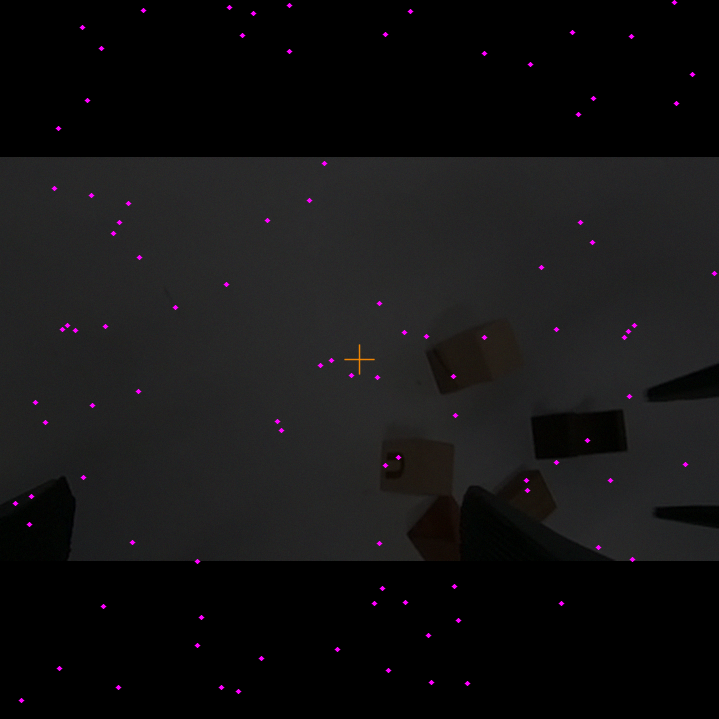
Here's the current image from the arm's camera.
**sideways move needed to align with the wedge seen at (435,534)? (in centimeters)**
right 8.9 cm

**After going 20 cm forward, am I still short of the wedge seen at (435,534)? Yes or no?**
no

